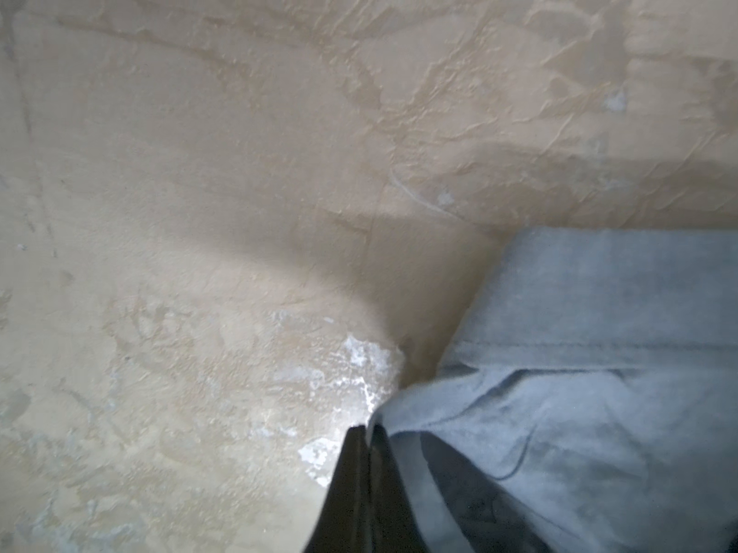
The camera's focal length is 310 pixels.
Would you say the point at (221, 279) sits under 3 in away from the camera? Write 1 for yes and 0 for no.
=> 0
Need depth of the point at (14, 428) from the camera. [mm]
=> 147 mm
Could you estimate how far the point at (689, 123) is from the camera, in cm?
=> 11 cm
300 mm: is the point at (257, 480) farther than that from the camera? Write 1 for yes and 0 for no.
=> 0
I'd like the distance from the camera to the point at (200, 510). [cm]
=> 16 cm
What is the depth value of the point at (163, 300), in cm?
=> 13 cm
